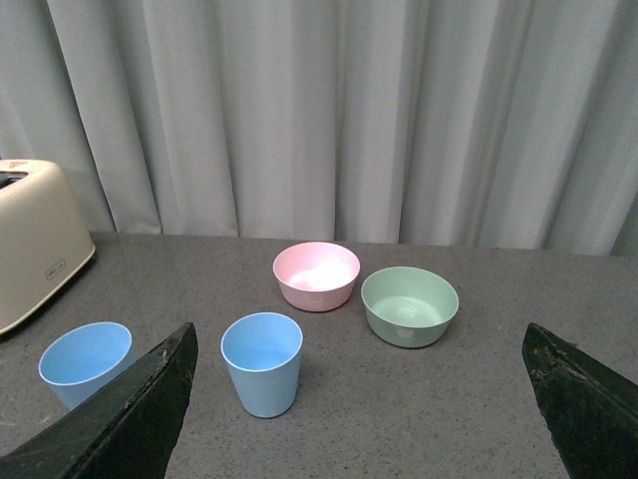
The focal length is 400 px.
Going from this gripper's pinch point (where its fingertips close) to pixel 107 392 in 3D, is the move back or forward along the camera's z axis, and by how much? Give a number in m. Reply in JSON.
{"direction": "back", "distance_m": 0.027}

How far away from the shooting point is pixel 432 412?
39.8 cm

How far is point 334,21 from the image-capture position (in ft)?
1.75

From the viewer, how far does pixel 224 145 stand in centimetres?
62.0

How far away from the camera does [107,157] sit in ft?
2.02

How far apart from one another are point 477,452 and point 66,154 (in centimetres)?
69.7

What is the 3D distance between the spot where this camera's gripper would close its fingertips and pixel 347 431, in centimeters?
32.2

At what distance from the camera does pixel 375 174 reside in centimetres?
63.3

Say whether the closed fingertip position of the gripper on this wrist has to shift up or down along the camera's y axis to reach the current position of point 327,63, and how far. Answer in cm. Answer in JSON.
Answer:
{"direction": "up", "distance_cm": 27.4}

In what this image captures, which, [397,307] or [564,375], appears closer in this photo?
[564,375]

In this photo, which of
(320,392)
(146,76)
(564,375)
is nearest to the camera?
(564,375)

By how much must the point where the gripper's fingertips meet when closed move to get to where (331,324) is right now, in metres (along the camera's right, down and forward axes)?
(0.007, 0.081, 0.411)

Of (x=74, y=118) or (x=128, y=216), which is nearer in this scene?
(x=74, y=118)

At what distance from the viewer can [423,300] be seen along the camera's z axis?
0.53 m

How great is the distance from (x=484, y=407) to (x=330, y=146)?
41.1cm

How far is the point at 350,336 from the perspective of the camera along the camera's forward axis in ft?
1.61

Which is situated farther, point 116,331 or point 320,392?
point 320,392

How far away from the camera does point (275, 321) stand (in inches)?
16.05

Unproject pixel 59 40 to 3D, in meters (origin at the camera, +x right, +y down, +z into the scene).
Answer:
(-0.352, -0.275, 0.531)

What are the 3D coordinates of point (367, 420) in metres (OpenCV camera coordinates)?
(0.047, 0.174, 0.391)

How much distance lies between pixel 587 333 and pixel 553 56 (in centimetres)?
38.0

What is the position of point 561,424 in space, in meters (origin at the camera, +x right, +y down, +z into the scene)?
(0.052, 0.039, 0.085)

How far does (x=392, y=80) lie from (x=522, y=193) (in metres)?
0.29

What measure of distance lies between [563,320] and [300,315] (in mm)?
345

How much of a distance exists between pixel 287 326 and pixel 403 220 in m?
0.37

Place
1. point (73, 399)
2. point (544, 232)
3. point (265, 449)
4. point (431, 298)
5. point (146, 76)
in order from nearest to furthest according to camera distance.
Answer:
point (73, 399) → point (265, 449) → point (431, 298) → point (146, 76) → point (544, 232)

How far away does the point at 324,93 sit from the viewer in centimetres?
56.8
